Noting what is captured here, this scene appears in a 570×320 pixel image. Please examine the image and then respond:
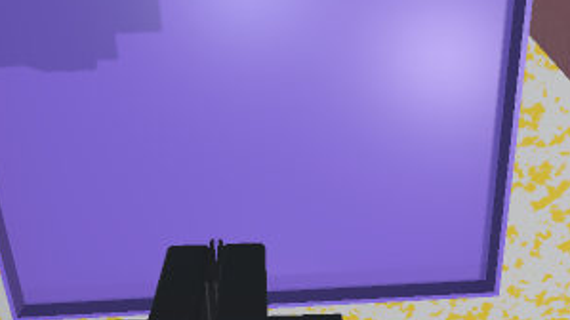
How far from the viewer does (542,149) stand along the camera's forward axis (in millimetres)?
241

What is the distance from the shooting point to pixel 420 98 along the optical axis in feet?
0.740

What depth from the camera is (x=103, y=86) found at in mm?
215

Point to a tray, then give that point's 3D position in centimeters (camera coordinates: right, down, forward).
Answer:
(237,39), at (-2.0, -4.9, 21.1)

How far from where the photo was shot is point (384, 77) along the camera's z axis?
8.70 inches

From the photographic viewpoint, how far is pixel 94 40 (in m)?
0.207
